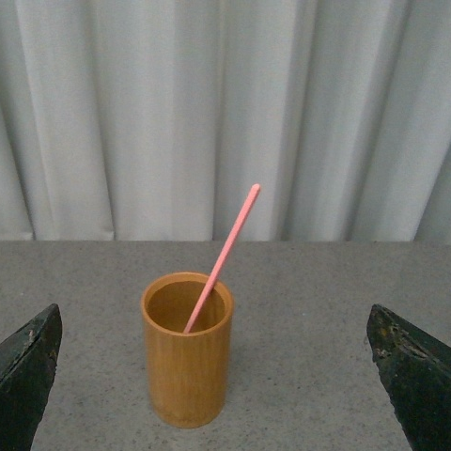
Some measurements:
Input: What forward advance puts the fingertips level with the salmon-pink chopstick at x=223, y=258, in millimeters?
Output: 202 mm
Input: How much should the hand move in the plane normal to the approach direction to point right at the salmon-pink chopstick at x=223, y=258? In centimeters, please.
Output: right by 3.4 cm, then down by 12.1 cm
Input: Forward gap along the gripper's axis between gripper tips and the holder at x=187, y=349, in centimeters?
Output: 13.6 cm
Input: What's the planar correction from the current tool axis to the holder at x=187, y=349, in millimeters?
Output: right by 1 mm, then down by 164 mm
